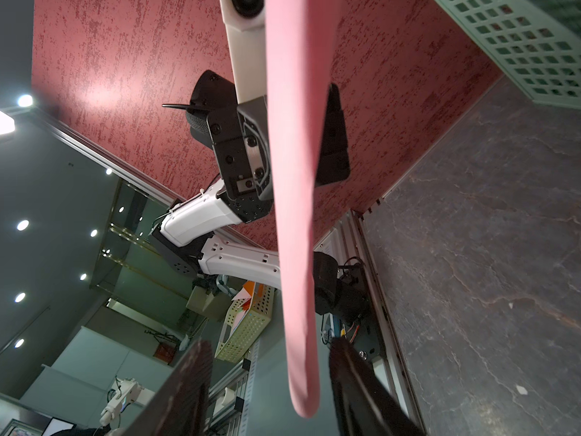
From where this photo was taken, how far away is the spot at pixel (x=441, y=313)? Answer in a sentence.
The depth is 37.1 cm.
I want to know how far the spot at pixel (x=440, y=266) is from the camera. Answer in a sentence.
That's 40.7 cm.
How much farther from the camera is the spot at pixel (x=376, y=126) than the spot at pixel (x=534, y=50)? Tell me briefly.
31.1 cm behind.
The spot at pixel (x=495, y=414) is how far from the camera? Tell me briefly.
27.3 cm, roughly.
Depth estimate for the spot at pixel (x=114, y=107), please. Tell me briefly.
62.3 cm or so.
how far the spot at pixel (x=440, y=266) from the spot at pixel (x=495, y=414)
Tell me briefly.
Around 17.9 cm.
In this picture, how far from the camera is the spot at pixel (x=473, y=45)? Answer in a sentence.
That's 54.3 cm.
